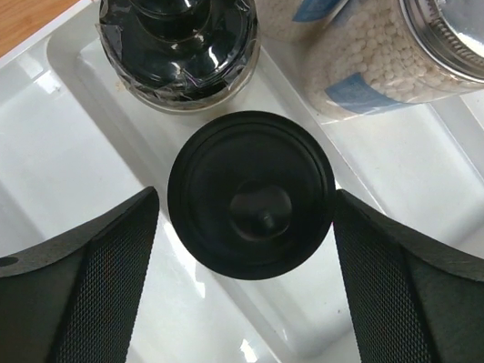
1. The tray at column 54, row 144 closer than 0.09 meters to the fingertips?
1. No
2. Yes
1
2. how much left or right till im lined up with the small black-lidded jar at column 179, row 35
1. right by 0.02 meters
2. left by 0.02 meters
2
3. How far past the fingertips, in the pointing direction, is the small black-lidded jar at column 179, row 35? A rough figure will do.
0.02 meters
